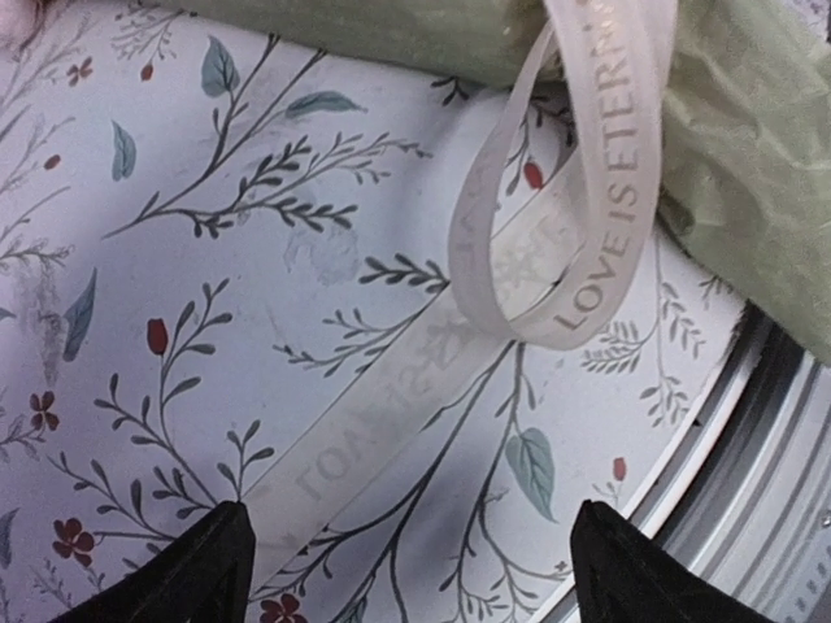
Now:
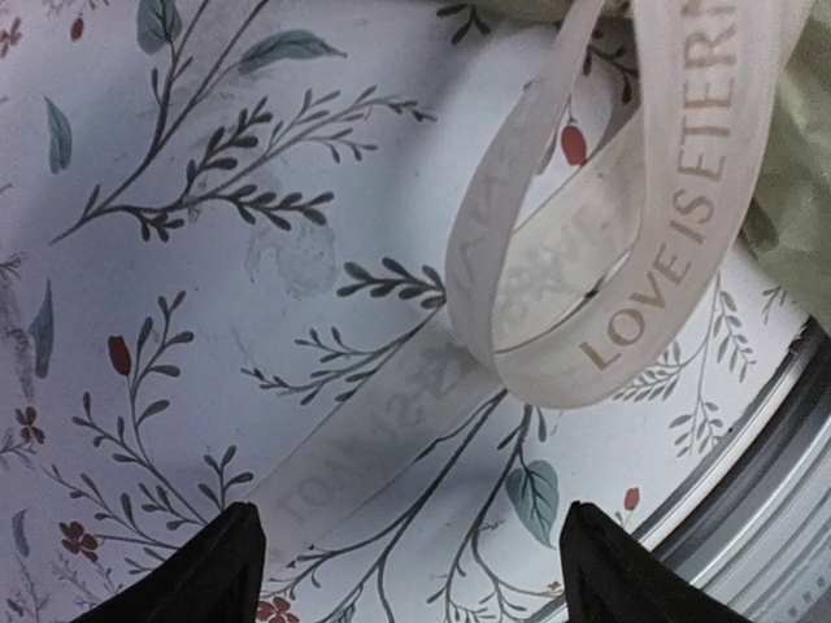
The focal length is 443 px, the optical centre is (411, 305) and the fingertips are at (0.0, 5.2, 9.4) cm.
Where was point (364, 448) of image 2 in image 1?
[379, 416]
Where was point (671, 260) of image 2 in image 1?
[614, 241]
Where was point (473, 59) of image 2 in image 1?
[458, 116]
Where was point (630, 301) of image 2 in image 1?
[588, 280]
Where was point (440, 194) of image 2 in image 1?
[438, 208]
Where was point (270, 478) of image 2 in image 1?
[289, 453]
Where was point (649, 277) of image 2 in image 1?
[600, 259]
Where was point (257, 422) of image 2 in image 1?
[283, 395]
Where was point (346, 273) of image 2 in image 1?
[366, 265]
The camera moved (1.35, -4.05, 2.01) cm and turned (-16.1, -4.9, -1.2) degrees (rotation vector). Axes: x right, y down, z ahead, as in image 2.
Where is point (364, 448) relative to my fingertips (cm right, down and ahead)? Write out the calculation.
Match in image 1: (379, 416)
Lens distortion: small
Without the rotation = (379, 416) rotated by (16.1, 4.9, 1.2) degrees = (417, 289)
Shift in y = 289 − 448 = -159 px
Pixels from centre = 289 − 305 = -16 px
Depth = (focal length × move down − pixels from centre × move ahead) ÷ shift = (443 × (-4.05) − (-16) × 2.01) ÷ (-159) = (-1794.15 − (-32.16)) ÷ (-159) = -1761.99 ÷ (-159) = 11.1 cm
Right of the camera = (x − centre x) × depth ÷ focal length = (364 − 411) × 11.1 ÷ 443 = -1.2 cm
Down from the camera = (y − centre y) × depth ÷ focal length = (448 − 305) × 11.1 ÷ 443 = 3.6 cm
Offset = (right, down, depth) − fingertips = (-1.2, 3.6, 11.1) − (0.0, 5.2, 9.4) = (-1.2, -1.6, 1.7) cm
Between the fingers? no
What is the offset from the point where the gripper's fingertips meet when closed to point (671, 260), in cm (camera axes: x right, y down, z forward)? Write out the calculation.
Match in image 1: (614, 241)
Lens distortion: significant, but it mostly cancels in the depth
Without the rotation = (614, 241) rotated by (16.1, 4.9, 1.2) degrees = (685, 104)
Shift in y = 104 − 260 = -156 px
Pixels from centre = 104 − 305 = -201 px
Depth = (focal length × move down − pixels from centre × move ahead) ÷ shift = (443 × (-4.05) − (-201) × 2.01) ÷ (-156) = (-1794.15 − (-404.01)) ÷ (-156) = -1390.14 ÷ (-156) = 8.9 cm
Right of the camera ≈ 6.0 cm
Down from the camera ≈ -1.0 cm
Offset = (right, down, depth) − fingertips = (6.0, -1.0, 8.9) − (0.0, 5.2, 9.4) = (6.0, -6.2, -0.5) cm
Between the fingers? no
